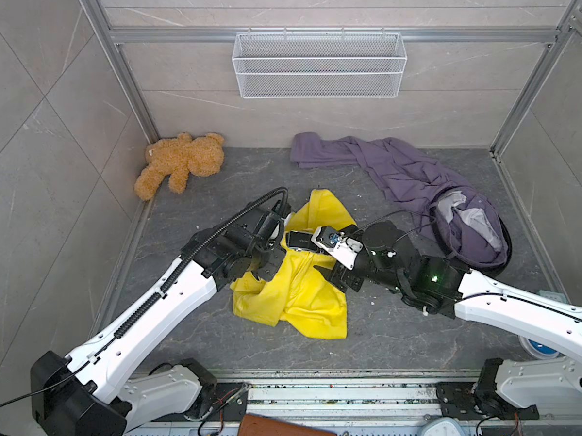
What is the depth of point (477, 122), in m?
1.18
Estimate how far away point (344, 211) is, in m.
1.05
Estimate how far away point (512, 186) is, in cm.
119.8
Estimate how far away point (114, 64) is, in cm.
97.1
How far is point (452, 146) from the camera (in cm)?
124.1
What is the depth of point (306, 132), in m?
1.21
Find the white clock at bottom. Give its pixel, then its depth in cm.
(437, 435), 69.4 cm
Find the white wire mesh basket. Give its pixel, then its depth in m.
(263, 71), 0.953 m
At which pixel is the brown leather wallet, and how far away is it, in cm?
(257, 433), 69.5 cm
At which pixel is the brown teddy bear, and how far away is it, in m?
(175, 158), 1.076 m
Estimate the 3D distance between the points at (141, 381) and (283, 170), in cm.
73.7
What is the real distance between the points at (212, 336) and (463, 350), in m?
0.59
